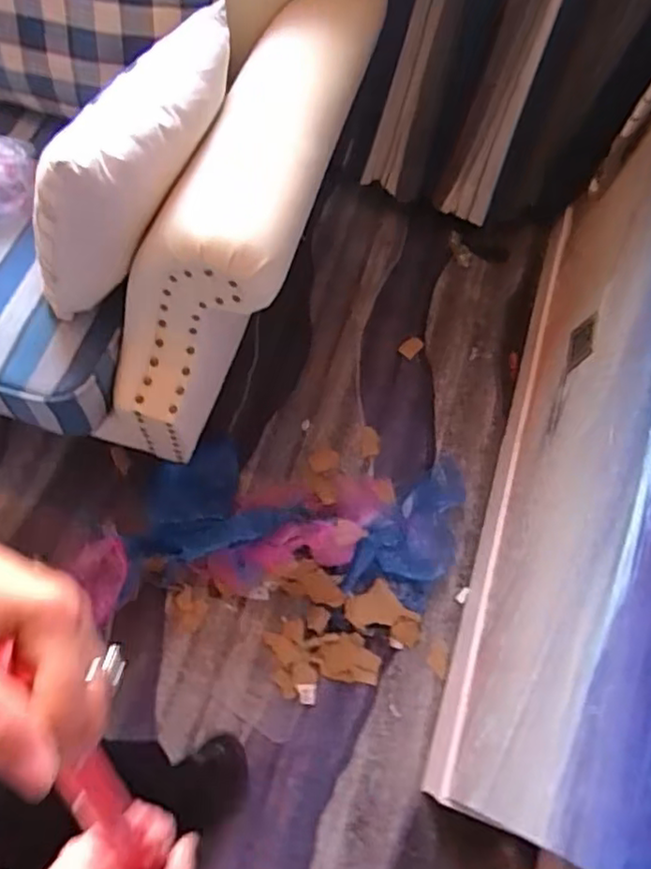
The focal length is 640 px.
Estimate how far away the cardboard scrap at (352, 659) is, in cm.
119.0
